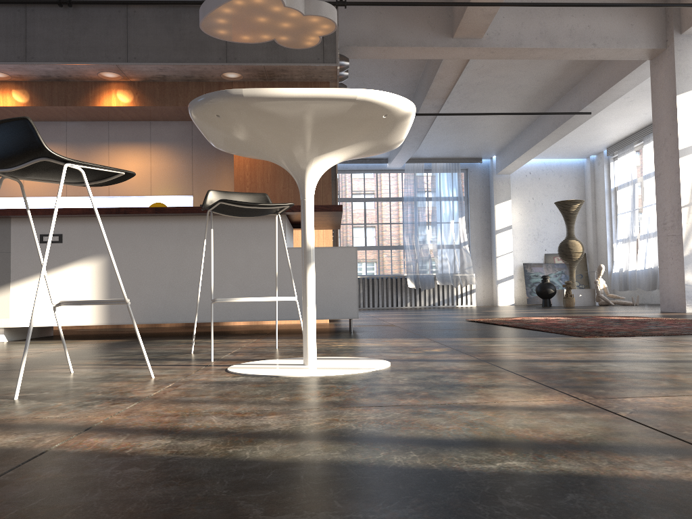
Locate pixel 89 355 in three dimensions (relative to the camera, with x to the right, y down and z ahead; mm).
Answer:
(-1427, 421, 3029)

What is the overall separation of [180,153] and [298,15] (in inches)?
110

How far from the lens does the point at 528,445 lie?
102cm

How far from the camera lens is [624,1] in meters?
7.62

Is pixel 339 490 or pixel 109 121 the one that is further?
pixel 109 121

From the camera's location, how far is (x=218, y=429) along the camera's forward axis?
1.20m

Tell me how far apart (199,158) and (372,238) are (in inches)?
359

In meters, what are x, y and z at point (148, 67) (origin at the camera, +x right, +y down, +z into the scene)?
(-2.32, -2.13, 6.22)

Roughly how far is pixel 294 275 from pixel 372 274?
11480 millimetres

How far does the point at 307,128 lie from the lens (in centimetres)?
209

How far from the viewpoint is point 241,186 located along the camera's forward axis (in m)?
6.62

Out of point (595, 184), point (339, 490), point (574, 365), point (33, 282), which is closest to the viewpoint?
point (339, 490)

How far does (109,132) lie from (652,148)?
1120 cm

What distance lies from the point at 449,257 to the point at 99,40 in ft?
35.7

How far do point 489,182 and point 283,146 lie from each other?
1473 centimetres

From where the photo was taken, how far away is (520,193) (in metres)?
16.4

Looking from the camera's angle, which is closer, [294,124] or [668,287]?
[294,124]

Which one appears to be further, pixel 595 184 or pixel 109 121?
pixel 595 184

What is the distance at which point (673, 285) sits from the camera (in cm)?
758

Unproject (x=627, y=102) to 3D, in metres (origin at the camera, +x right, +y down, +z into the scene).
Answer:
(4.98, -3.32, 11.66)

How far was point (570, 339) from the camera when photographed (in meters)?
3.38

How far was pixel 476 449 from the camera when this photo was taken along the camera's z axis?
100 centimetres

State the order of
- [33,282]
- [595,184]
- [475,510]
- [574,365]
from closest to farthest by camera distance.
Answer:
[475,510]
[574,365]
[33,282]
[595,184]
